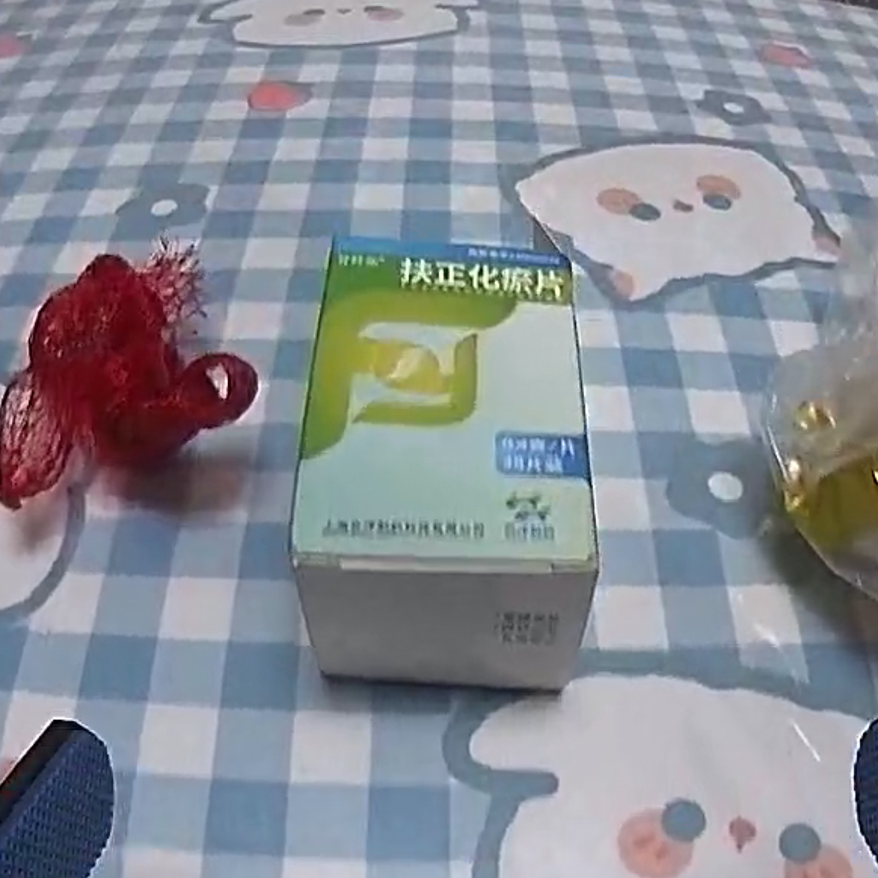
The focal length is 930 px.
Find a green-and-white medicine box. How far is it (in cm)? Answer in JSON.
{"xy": [447, 454], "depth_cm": 15.1}
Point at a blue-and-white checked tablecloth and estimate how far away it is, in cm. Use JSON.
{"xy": [217, 122], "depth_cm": 30.7}
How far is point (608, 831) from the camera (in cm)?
16.0
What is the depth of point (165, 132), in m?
0.302
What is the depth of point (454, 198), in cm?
28.0
